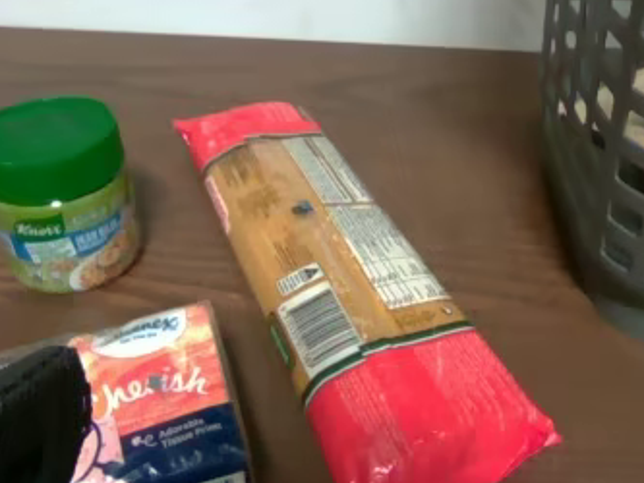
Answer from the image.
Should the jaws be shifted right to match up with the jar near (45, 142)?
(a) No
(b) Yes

a

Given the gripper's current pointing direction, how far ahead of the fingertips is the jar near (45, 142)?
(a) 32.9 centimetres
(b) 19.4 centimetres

b

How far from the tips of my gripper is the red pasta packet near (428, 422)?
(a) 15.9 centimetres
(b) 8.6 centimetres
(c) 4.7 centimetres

a

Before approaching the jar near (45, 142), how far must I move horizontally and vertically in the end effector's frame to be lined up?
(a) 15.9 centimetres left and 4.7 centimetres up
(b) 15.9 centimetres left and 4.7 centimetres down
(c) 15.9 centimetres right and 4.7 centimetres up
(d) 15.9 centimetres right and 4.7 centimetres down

b

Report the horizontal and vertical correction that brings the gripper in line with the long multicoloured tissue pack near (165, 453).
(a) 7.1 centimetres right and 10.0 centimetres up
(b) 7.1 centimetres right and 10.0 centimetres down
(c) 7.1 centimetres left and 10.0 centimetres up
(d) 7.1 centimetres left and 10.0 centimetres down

d

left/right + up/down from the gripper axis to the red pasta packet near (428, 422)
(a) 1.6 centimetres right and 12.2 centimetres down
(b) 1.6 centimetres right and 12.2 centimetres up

a

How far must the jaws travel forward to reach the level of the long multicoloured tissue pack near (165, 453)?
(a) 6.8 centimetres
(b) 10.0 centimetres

a

